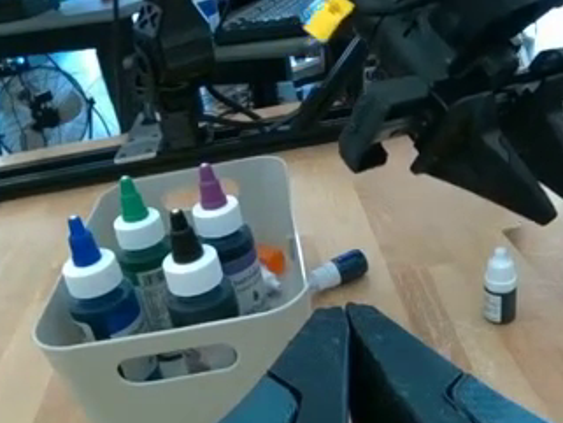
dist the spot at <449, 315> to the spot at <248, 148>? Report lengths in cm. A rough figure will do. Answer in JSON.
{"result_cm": 37}
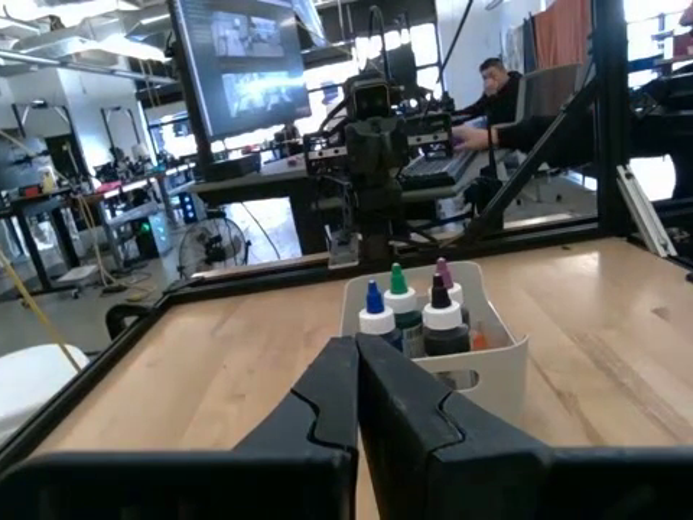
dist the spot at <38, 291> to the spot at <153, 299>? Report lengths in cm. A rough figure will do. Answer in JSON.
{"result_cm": 411}
